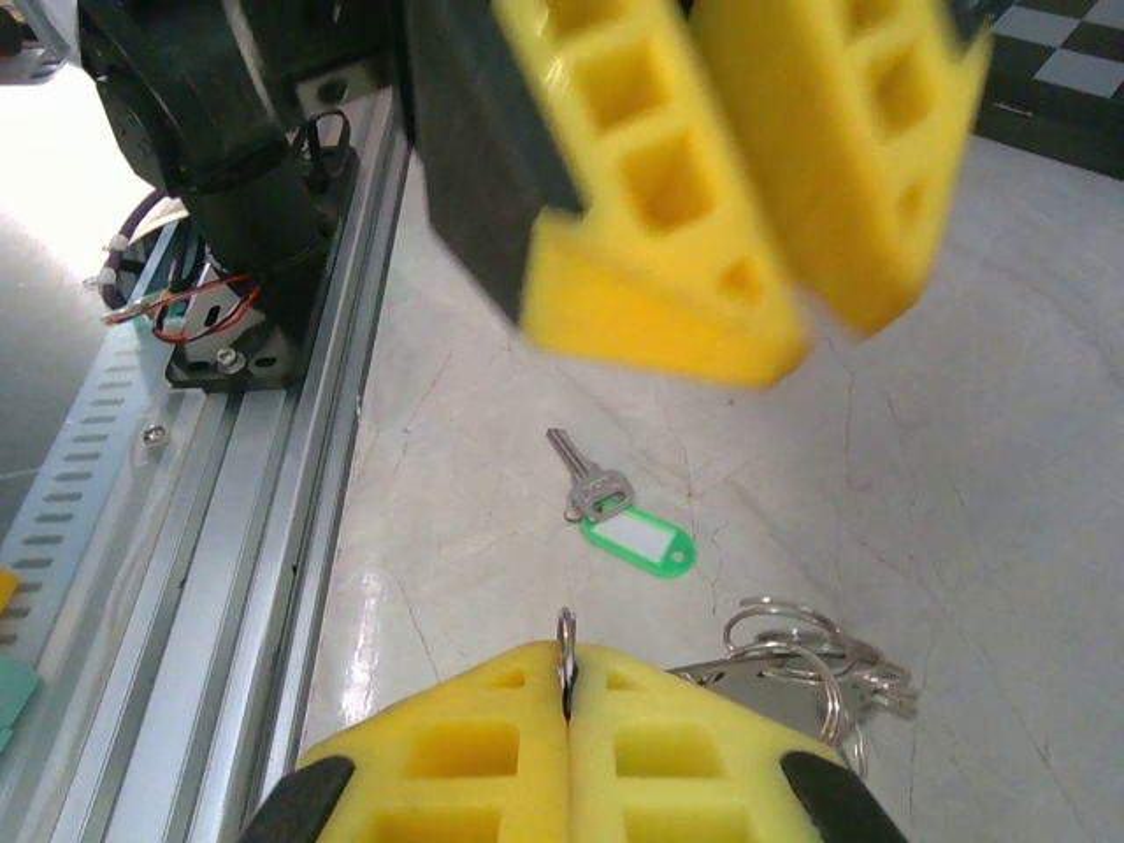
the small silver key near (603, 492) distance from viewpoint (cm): 29.4
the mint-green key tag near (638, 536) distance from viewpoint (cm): 28.2
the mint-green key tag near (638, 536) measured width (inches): 0.8
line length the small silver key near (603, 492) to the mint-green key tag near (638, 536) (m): 0.025
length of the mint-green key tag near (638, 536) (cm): 3.9
